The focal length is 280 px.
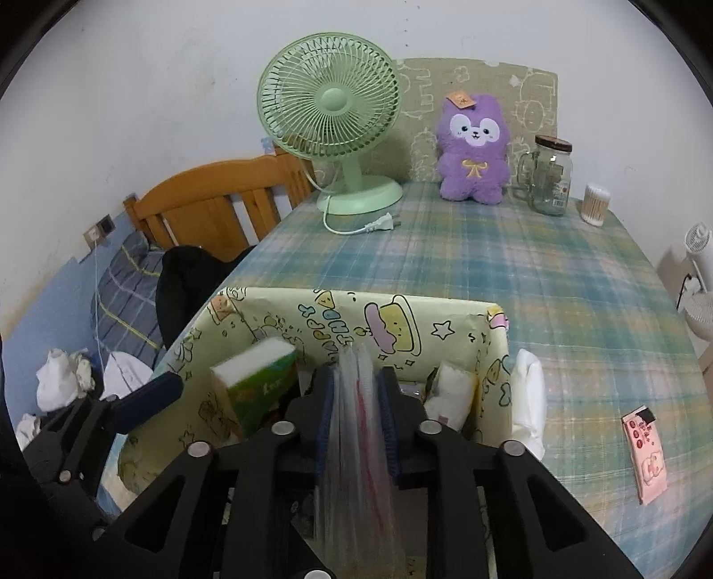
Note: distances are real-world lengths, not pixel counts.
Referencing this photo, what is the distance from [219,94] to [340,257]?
0.598 m

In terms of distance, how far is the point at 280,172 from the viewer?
59.5 centimetres

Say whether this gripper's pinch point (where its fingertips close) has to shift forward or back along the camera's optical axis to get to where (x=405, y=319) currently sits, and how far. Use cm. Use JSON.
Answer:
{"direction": "forward", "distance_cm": 2.9}

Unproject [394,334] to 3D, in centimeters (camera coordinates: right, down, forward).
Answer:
(2.5, 1.7, 16.8)

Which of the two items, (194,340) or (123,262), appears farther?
(123,262)

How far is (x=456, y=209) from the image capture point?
0.431 m

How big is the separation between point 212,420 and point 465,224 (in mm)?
413

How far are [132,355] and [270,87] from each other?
793mm

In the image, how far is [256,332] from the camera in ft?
0.699

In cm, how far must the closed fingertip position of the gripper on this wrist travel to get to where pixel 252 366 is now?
6.6

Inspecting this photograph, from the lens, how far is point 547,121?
34.8 cm

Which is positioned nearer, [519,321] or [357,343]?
[357,343]

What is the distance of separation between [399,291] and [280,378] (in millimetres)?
181

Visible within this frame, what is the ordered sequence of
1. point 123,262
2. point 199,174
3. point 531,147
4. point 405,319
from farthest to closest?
point 123,262 > point 199,174 > point 531,147 > point 405,319

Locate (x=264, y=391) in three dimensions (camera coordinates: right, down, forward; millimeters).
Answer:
(-55, 52, 157)

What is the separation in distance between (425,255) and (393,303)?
21.4 cm

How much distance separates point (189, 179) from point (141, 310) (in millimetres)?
444

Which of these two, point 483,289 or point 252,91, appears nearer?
point 483,289

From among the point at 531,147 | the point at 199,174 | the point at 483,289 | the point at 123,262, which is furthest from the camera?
the point at 123,262

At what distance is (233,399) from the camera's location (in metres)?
0.139

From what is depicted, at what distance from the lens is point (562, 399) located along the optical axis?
0.175 metres

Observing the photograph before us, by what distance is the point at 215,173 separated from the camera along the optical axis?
651 millimetres

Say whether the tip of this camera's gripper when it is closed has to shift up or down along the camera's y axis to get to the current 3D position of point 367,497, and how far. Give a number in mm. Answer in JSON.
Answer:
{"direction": "down", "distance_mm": 46}

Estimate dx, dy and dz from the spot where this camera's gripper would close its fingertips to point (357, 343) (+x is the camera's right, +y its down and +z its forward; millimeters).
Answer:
(1, -12, 54)

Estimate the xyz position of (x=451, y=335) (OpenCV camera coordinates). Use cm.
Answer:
(5.8, 1.7, 15.6)

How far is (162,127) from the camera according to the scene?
581 mm

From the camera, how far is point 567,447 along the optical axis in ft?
0.477
